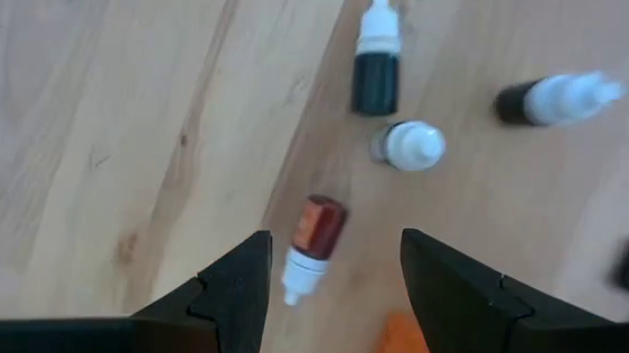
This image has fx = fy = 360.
the small bottles at column 376, row 55 depth (from camera): 5.7 inches
the spot at column 149, row 188 range from camera: 6.4 inches
distance the small bottles at column 376, row 55 to the spot at column 100, row 95: 4.8 inches
depth to the spot at column 480, row 34: 6.3 inches
the spot at column 63, row 296 z distance from camera: 6.7 inches
est. distance the spot at column 75, row 284 to the spot at column 125, row 270: 1.0 inches
3D distance between the spot at column 149, row 188 and the spot at column 63, row 296: 2.8 inches
the spot at column 121, row 151 range from camera: 6.3 inches
